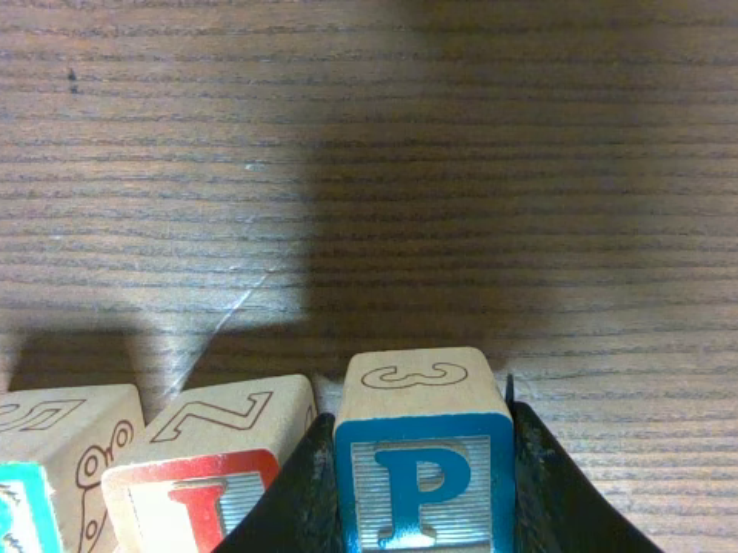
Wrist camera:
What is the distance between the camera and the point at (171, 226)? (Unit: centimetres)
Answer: 10.8 cm.
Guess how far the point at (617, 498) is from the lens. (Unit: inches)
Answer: 4.5 in.
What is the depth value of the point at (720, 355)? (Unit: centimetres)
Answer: 10.4 cm.
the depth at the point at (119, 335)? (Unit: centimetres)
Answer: 11.4 cm.
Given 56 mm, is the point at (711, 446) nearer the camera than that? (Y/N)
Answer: N.
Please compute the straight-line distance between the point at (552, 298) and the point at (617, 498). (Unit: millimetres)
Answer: 53 mm.
